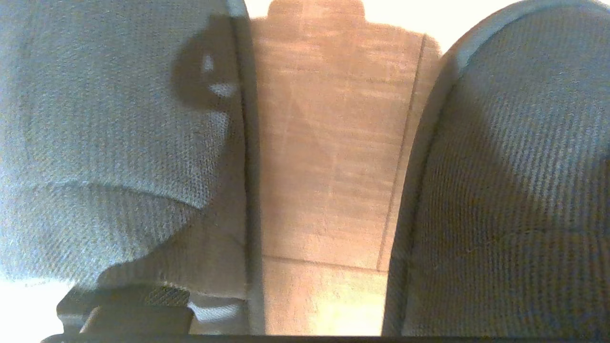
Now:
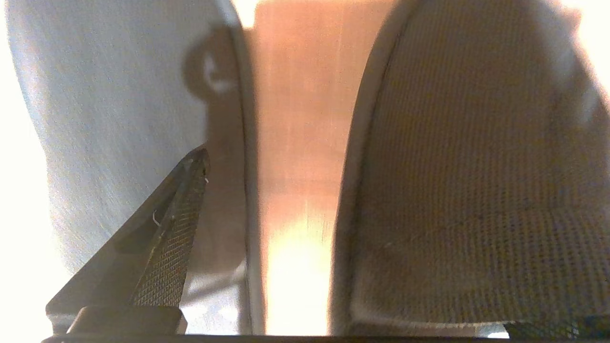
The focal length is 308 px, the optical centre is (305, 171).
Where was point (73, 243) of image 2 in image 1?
out of view
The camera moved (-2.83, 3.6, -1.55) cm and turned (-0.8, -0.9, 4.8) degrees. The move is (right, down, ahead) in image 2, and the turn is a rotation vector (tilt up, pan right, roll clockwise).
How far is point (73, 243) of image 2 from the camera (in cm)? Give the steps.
Same point in image 1: out of view, so can't triangulate
Depth by eye ≈ 15.1 cm
